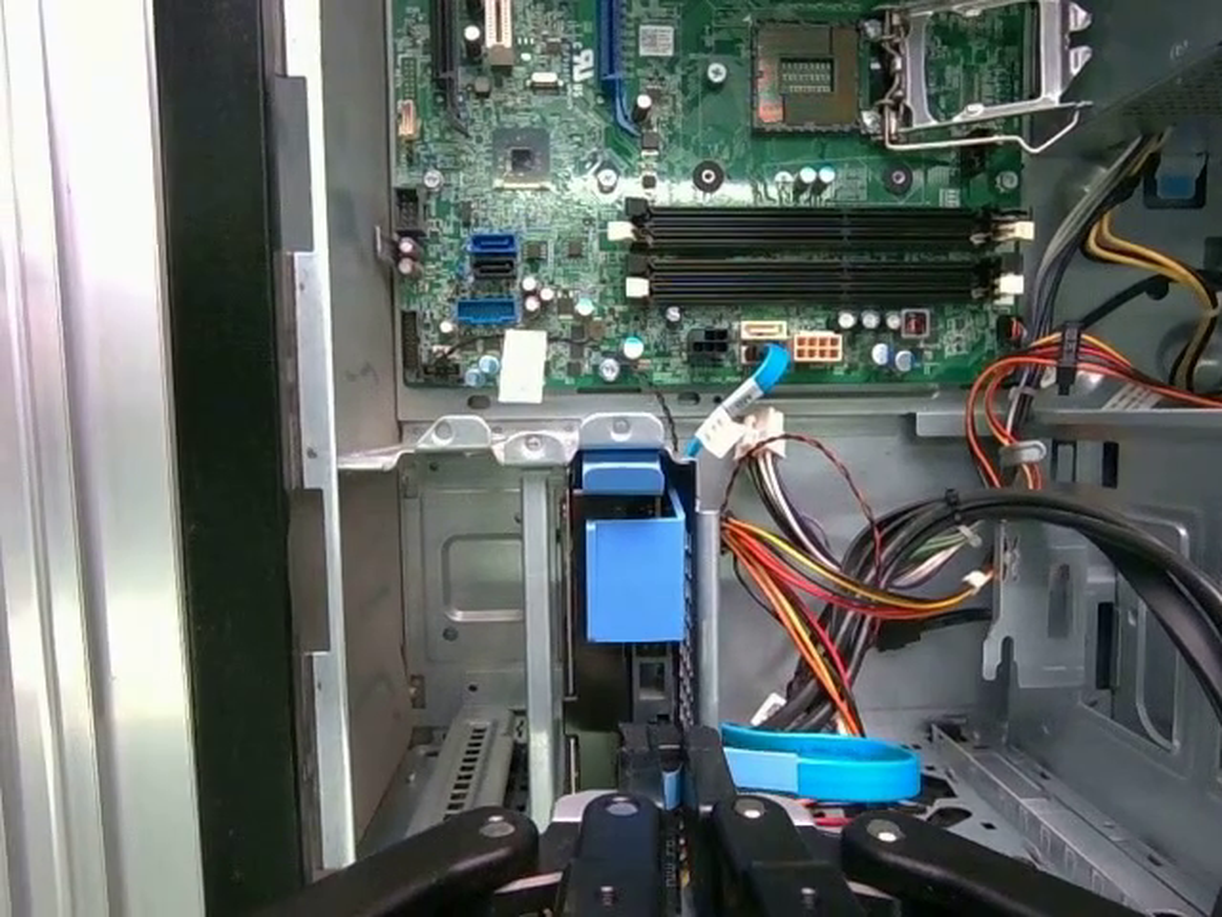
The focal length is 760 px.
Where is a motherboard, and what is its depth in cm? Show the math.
Location: (655, 182)
Edges: (394, 194), (1020, 194)
Span in pixels = 1020 - 394 = 626 px
True span ≈ 24.3 cm
Distance = focal length * true span / span in pixels = 760 * 24.3 / 626 = 29.5 cm
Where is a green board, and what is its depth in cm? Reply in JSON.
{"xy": [554, 205], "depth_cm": 28.9}
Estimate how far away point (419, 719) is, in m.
0.31
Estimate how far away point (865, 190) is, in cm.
29.4
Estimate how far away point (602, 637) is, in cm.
15.8
